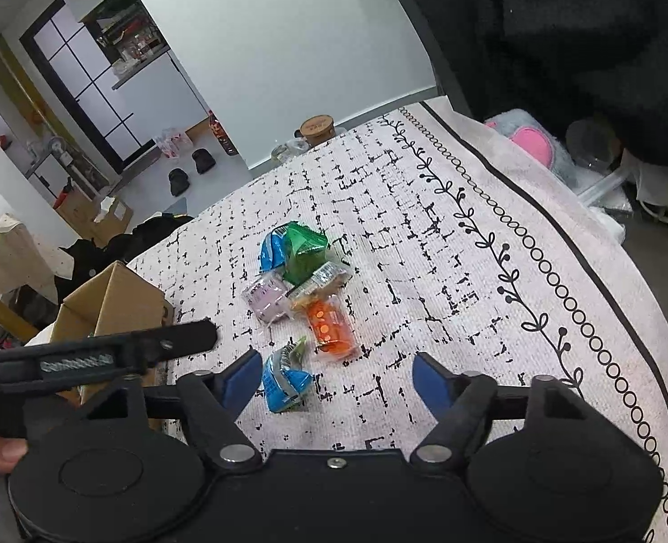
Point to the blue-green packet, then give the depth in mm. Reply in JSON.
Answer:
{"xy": [285, 378], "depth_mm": 232}

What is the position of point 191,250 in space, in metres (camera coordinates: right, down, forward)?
(-0.197, -0.030, 0.437)

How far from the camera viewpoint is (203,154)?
1.747 metres

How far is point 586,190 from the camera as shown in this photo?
0.237m

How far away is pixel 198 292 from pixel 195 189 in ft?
4.939

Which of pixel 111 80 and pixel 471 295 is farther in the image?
pixel 111 80

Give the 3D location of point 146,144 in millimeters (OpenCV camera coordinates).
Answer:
(-1760, -1201, 2649)

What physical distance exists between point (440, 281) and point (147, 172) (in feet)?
9.107

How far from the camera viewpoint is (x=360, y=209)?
0.343 metres

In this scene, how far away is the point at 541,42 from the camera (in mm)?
181

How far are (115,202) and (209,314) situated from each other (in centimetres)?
191.5

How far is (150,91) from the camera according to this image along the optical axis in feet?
6.451

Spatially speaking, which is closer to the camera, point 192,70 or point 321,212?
point 321,212

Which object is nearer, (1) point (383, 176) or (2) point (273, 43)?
(1) point (383, 176)

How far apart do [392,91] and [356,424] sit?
55.52 inches

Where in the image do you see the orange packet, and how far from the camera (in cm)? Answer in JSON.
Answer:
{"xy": [331, 327], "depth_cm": 25.1}

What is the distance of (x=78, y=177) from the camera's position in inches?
91.06

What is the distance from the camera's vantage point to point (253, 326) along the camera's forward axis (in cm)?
31.1

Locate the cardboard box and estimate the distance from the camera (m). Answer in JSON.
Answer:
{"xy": [116, 300], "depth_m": 0.292}

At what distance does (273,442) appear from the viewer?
0.232 meters
